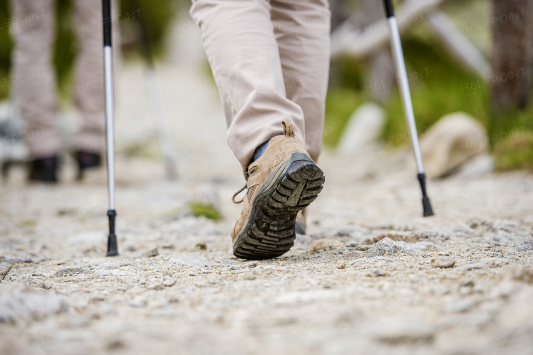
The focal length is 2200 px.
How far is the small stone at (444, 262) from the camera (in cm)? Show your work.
Edges: (430, 262), (455, 262)
Real size across the line of sight ~ 5.1 cm
Size in the image = 455 - 430 = 25 px
Depth = focal length * real size / size in the image = 2200 * 5.1 / 25 = 448.8 cm
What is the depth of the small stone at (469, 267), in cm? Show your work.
Edges: (457, 269), (484, 264)
Real size across the line of sight ~ 5.6 cm
Size in the image = sqrt((484 - 457)**2 + (269 - 264)**2) = 27 px
Depth = focal length * real size / size in the image = 2200 * 5.6 / 27 = 456.3 cm
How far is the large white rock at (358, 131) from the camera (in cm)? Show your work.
Edges: (374, 102), (347, 155)
Real size across the line of sight ~ 19.6 cm
Size in the image = sqrt((374 - 347)**2 + (155 - 102)**2) = 59 px
Depth = focal length * real size / size in the image = 2200 * 19.6 / 59 = 730.8 cm
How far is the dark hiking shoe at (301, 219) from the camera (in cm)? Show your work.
Edges: (305, 208), (303, 234)
Real size across the line of sight ~ 5.8 cm
Size in the image = sqrt((305 - 303)**2 + (234 - 208)**2) = 26 px
Depth = focal length * real size / size in the image = 2200 * 5.8 / 26 = 490.8 cm
